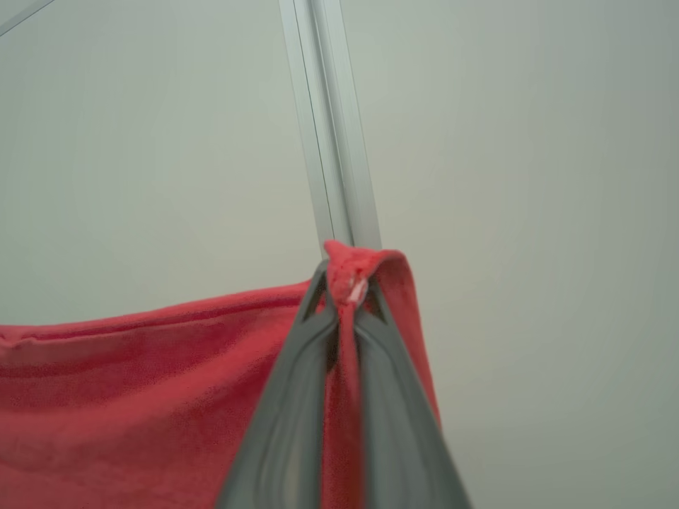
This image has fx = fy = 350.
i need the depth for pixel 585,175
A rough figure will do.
13 inches.
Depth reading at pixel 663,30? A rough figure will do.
12 inches.
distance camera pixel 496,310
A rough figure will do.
14 inches.
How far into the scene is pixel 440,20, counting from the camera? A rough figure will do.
15 inches.
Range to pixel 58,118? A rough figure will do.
22 inches.
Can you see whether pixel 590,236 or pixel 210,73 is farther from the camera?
Pixel 210,73.
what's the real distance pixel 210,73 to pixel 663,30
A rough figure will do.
21 inches.
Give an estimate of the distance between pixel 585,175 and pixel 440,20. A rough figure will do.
9 inches.
